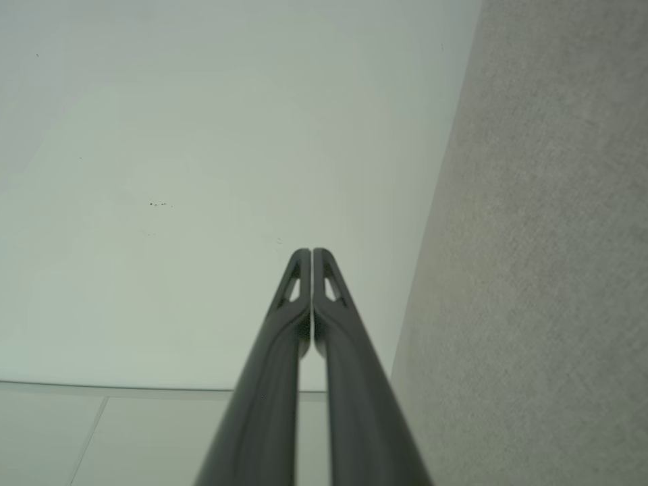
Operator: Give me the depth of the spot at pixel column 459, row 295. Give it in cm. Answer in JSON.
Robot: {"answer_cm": 32.9}
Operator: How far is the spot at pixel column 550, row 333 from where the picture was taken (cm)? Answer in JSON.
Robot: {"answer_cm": 20.3}
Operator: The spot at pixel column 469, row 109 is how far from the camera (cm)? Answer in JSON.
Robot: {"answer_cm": 31.5}
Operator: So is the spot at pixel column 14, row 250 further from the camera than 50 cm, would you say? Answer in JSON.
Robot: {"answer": true}
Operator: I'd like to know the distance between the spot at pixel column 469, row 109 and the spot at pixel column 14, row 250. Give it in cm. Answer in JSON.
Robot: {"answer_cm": 103.4}
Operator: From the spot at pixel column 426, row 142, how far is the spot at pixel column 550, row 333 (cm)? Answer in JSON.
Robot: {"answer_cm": 46.5}
